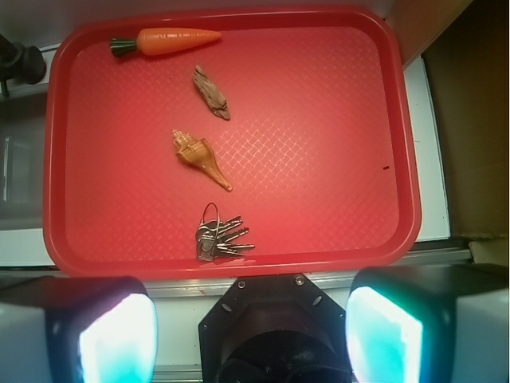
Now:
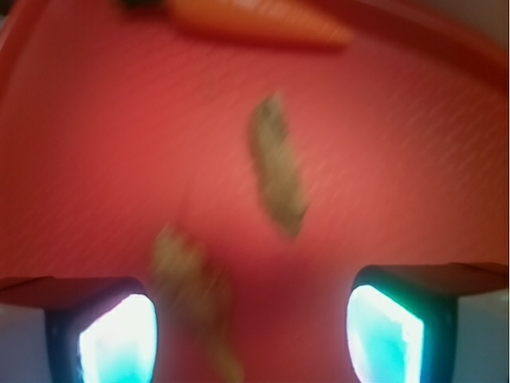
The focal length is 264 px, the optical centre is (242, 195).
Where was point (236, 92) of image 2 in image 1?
[181, 75]
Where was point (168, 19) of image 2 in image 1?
[139, 56]
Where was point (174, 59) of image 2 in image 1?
[148, 72]
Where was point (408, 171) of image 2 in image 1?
[267, 77]
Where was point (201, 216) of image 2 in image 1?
[186, 130]
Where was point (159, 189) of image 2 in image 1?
[164, 127]
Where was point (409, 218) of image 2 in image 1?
[275, 96]
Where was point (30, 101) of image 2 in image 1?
[86, 115]
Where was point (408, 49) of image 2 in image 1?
[248, 28]
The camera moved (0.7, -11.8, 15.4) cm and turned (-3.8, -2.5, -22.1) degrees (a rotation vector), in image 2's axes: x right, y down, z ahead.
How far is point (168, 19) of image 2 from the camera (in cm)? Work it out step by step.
Match in image 1: (139, 56)
Lens distortion: too large to triangulate
Estimated depth: about 14.4 cm
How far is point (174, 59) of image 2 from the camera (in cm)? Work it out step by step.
Match in image 1: (148, 72)
Lens distortion: small
Without the rotation = (148, 72) rotated by (3.8, 2.5, 22.1) degrees = (215, 27)
Parallax in x = 215 - 174 = 41 px
Pixels from centre = 215 - 242 = -27 px
Depth = (focal length * move right - pixels from centre * move ahead) / parallax = (264 * 0.7 - (-27) * 15.4) / 41 = (184.8 - (-415.8)) / 41 = 600.6 / 41 = 14.6 cm
